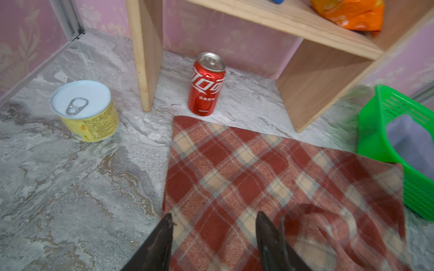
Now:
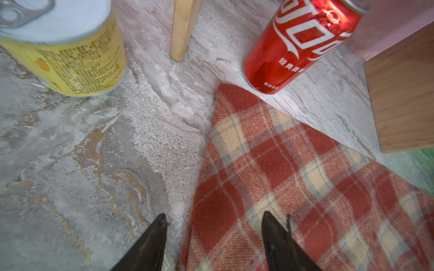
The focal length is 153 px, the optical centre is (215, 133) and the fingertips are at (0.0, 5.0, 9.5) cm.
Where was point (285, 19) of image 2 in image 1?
[193, 79]
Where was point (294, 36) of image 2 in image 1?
[199, 86]
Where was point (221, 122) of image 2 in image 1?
[176, 136]
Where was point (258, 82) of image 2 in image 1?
[197, 111]
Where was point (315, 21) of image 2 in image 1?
[203, 78]
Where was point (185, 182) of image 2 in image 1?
[160, 172]
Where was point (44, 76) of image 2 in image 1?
[81, 133]
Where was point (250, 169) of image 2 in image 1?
[198, 158]
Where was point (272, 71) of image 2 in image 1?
[201, 103]
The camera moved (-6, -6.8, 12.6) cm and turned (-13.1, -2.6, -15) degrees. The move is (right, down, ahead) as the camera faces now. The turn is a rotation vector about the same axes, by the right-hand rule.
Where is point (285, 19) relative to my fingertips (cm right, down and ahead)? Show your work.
In image 1: (193, 79)
Lens distortion: small
With the camera's turn undone = (193, 79) rotated by (13.1, 2.6, 15) degrees = (219, 32)
Disparity in x = 219 - 285 = -66 px
Pixels from centre = 219 - 215 = 4 px
Depth = (focal length * move right - pixels from centre * move ahead) / disparity = (153 * (-6) - 4 * 12.6) / (-66) = (-918 - 50.4) / (-66) = -968.4 / (-66) = 14.7 cm
Right of the camera: about 6.8 cm
Down from the camera: about -10.3 cm
Offset = (right, down, depth) - fingertips = (6.8, -10.3, 14.7) - (0.0, 5.0, 9.5) = (6.8, -15.3, 5.2) cm
If I closed now, would that point be between the fingertips? no
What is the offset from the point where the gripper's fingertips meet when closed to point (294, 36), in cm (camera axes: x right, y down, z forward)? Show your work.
In image 1: (199, 86)
Lens distortion: small
With the camera's turn undone = (199, 86) rotated by (13.1, 2.6, 15) degrees = (224, 43)
Disparity in x = 224 - 294 = -70 px
Pixels from centre = 224 - 215 = 9 px
Depth = (focal length * move right - pixels from centre * move ahead) / disparity = (153 * (-6) - 9 * 12.6) / (-70) = (-918 - 113.4) / (-70) = -1031.4 / (-70) = 14.7 cm
Right of the camera: about 7.7 cm
Down from the camera: about -8.7 cm
Offset = (right, down, depth) - fingertips = (7.7, -8.7, 14.7) - (0.0, 5.0, 9.5) = (7.7, -13.7, 5.2) cm
If I closed now, would that point be between the fingertips? no
